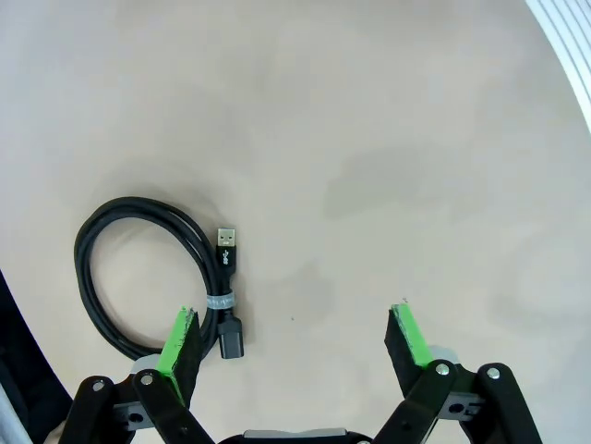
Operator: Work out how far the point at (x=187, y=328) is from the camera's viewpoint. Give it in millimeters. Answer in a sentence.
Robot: The point at (x=187, y=328) is at a depth of 124 millimeters.
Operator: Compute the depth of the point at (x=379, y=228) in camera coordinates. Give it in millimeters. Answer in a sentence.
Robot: The depth of the point at (x=379, y=228) is 228 millimeters.
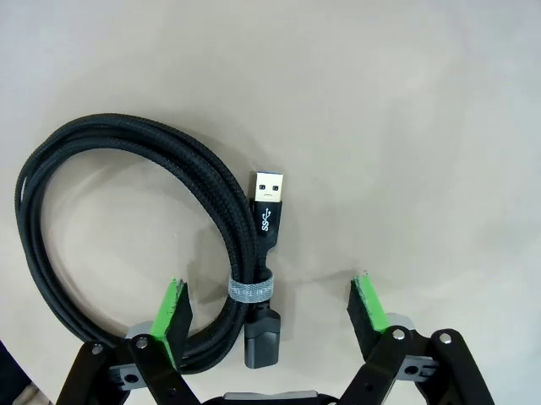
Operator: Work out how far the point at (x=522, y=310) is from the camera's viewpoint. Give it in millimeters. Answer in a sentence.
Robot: The point at (x=522, y=310) is at a depth of 152 millimeters.
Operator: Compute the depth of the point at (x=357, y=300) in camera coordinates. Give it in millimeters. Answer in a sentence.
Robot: The depth of the point at (x=357, y=300) is 127 millimeters.
